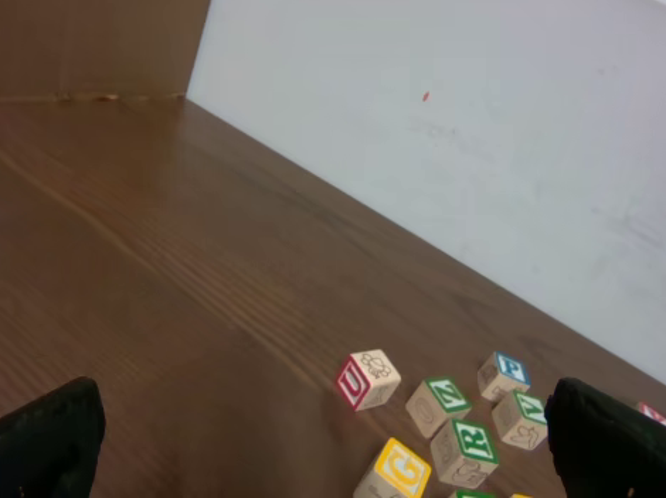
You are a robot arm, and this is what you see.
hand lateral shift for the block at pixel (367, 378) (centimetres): right by 3
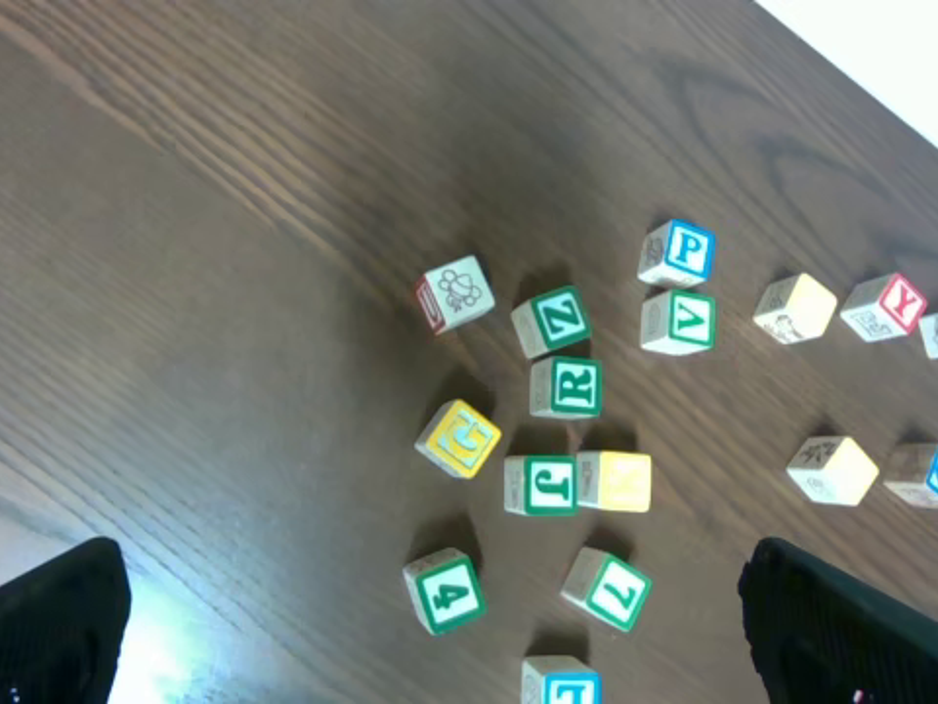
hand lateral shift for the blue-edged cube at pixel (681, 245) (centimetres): right by 15
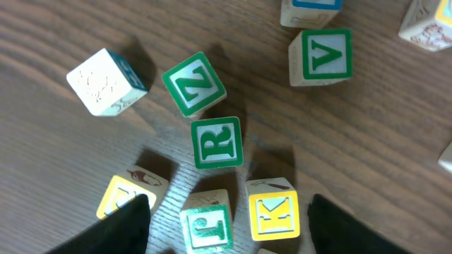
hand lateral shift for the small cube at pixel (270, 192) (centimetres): right by 3
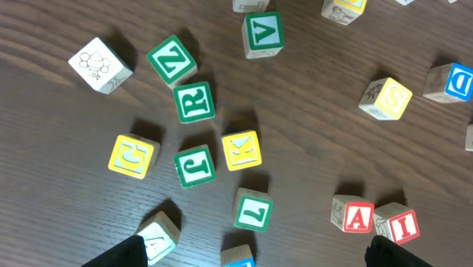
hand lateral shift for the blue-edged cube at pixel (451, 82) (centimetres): right by 19
